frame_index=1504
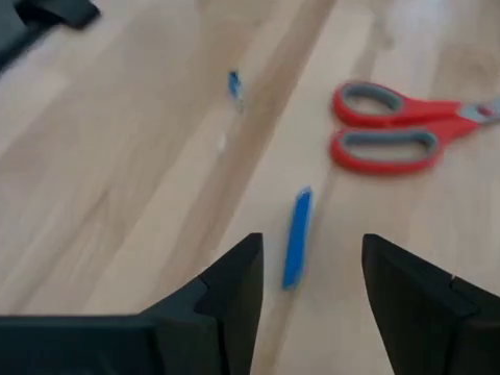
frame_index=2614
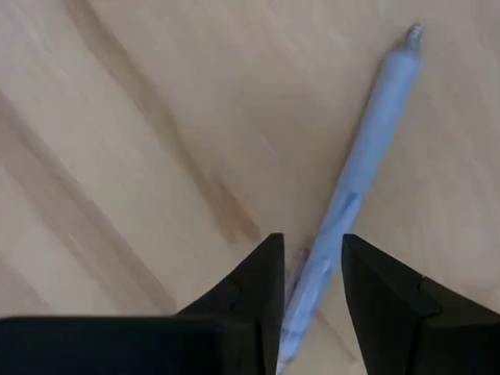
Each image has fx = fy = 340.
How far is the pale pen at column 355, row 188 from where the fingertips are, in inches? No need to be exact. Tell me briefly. 1 inch.
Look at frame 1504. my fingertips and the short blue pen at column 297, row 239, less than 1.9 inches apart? no
